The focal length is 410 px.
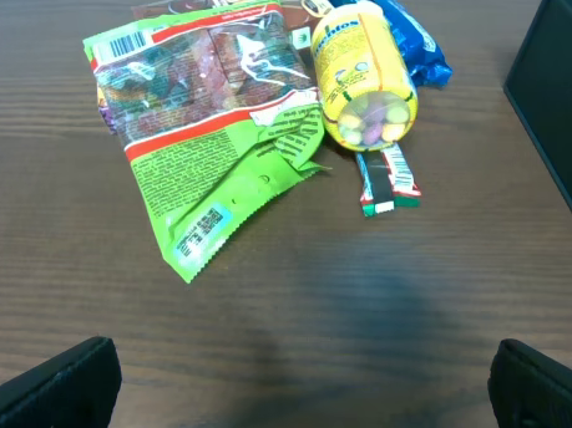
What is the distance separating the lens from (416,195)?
256mm

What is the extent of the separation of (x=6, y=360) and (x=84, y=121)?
0.184 metres

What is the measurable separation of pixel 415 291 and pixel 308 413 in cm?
8.7

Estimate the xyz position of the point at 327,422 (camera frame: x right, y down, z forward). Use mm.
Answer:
(19, 97, 185)

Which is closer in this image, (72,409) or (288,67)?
(72,409)

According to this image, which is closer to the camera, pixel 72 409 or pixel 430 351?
pixel 72 409

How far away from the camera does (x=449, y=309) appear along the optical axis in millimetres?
215

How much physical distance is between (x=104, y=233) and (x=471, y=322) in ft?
0.725

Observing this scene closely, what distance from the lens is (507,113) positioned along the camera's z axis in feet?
1.009

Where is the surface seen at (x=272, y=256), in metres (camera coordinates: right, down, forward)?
(-0.008, 0.025, 0.239)

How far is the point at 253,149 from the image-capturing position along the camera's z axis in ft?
0.827

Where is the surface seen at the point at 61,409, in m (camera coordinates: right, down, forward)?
(-0.042, 0.037, 0.077)

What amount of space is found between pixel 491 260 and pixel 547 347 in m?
0.054

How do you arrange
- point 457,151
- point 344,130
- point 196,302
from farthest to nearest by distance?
point 457,151
point 344,130
point 196,302

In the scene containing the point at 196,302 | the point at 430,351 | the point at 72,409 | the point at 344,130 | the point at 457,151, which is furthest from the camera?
the point at 457,151

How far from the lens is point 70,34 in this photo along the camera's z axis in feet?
1.318

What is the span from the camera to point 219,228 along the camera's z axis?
0.235 meters

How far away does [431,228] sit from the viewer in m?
0.247

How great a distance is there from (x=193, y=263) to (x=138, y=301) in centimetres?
3.6

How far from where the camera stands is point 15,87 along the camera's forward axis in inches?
13.78

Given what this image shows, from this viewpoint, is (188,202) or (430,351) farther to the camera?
(188,202)

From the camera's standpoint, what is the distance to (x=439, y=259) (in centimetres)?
23.4

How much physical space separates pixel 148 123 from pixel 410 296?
185mm
